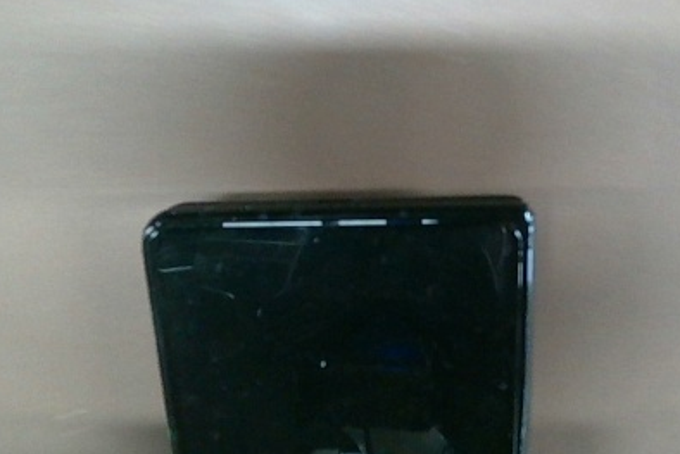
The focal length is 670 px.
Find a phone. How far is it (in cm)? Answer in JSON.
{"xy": [342, 337], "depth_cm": 12.1}
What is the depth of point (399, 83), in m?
0.143
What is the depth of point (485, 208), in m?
0.116
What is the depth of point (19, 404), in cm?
16.3
